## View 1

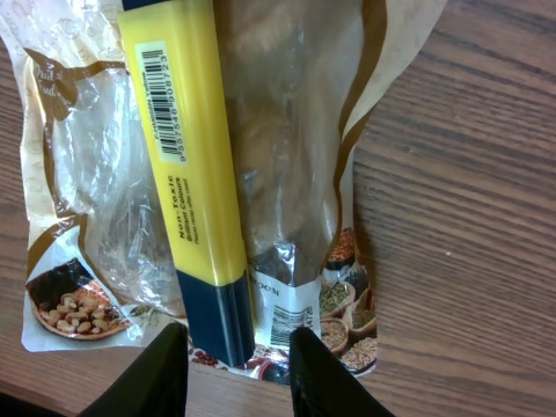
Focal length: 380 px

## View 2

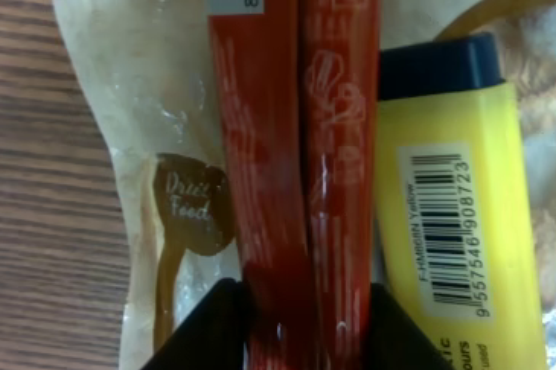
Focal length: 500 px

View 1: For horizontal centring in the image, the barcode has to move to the right.
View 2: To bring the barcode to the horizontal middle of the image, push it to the left.
